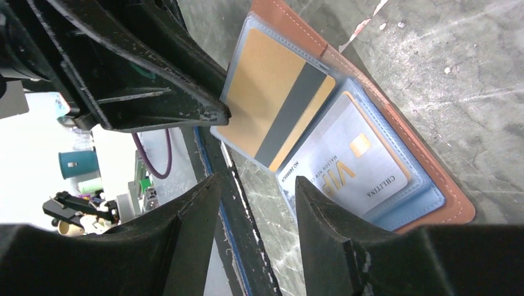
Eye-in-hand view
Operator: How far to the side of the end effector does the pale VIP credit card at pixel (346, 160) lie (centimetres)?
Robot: 5 centimetres right, roughly.
